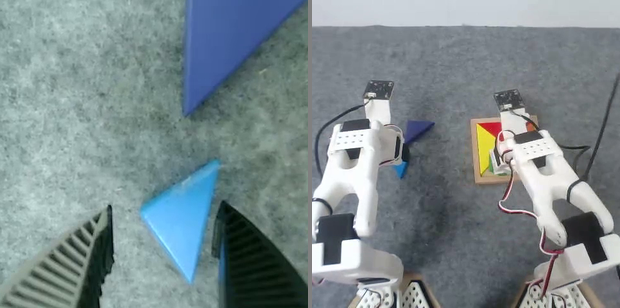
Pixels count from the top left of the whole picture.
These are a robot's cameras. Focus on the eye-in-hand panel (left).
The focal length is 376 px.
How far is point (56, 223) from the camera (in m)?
0.15
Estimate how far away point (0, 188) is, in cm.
14.3
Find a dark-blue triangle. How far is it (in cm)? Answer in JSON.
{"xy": [241, 17], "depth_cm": 12.2}
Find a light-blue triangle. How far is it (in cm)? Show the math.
Location: (181, 216)
Opposite edges: (143, 206), (206, 222)
Apparent size = √((206 - 143)² + (222 - 206)²) = 65 px
Actual size ≈ 2.4 cm
Depth = focal length · actual size / apparent size = 376 · 2.4 / 65 = 13.9 cm
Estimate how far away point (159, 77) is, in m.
0.14
